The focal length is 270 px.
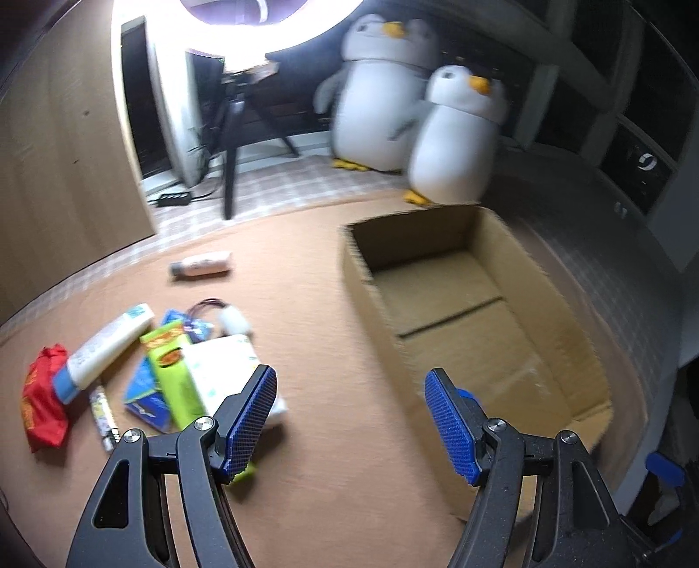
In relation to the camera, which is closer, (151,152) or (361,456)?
(361,456)

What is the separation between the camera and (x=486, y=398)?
0.664 ft

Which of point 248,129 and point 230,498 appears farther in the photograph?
point 248,129

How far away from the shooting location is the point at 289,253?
28.5 cm

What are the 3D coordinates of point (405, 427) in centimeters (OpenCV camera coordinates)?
(4.2, 10.2, 19.2)

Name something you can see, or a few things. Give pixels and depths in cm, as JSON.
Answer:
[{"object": "tissue pack", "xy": [223, 372], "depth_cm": 17.0}]

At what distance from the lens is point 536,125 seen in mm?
550

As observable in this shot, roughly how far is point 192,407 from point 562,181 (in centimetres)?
94.2

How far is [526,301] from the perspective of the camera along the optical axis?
238mm

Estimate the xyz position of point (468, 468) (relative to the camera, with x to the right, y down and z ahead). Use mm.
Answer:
(34, 49, 61)

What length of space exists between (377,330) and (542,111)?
862mm

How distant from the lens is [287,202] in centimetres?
34.3

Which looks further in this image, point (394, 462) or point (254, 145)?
point (254, 145)

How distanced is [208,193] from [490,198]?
1.512 feet

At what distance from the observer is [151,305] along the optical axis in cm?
23.3

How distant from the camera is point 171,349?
0.638 ft

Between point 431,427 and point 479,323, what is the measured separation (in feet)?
0.442

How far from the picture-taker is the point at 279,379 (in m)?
0.208
